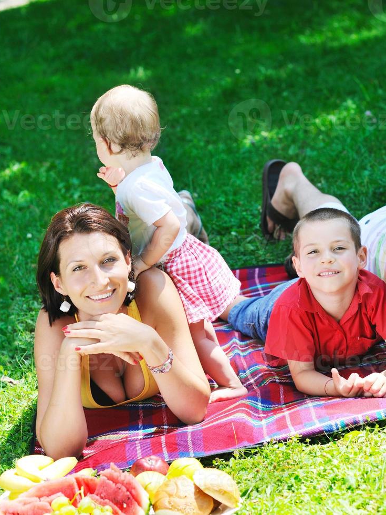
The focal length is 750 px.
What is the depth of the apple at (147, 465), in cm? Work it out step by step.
Opposite edges: (131, 466), (169, 465)
True size ≈ 15.8 cm
Size in the image = √((169 - 131)² + (466 - 465)²) = 38 px
Distance from the camera = focal length × true size / size in the image = 750 × 15.8 / 38 = 311.8 cm
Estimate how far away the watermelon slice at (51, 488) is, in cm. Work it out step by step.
Opposite edges: (18, 498), (76, 483)
True size ≈ 23.4 cm
Size in the image = √((76 - 18)² + (498 - 483)²) = 60 px
Distance from the camera = focal length × true size / size in the image = 750 × 23.4 / 60 = 292.5 cm
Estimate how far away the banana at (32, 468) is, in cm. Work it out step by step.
Opposite edges: (15, 461), (53, 461)
True size ≈ 15.6 cm
Size in the image = 53 - 15 = 38 px
Distance from the camera = focal length × true size / size in the image = 750 × 15.6 / 38 = 307.9 cm
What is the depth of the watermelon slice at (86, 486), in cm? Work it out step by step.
Opposite edges: (75, 482), (97, 482)
True size ≈ 8.5 cm
Size in the image = 97 - 75 = 22 px
Distance from the camera = focal length × true size / size in the image = 750 × 8.5 / 22 = 289.8 cm
